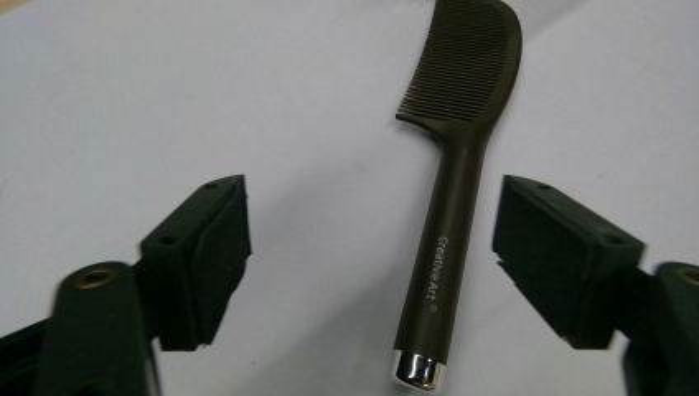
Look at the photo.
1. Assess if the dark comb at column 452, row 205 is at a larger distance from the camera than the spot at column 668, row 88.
No.
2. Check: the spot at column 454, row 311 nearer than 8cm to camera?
No.
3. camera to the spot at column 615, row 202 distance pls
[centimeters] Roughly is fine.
Approx. 16cm.
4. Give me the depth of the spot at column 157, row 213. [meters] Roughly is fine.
Approx. 0.16m.
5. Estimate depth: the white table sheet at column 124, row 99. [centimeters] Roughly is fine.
Approx. 19cm.
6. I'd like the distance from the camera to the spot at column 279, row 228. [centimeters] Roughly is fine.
Approx. 16cm.
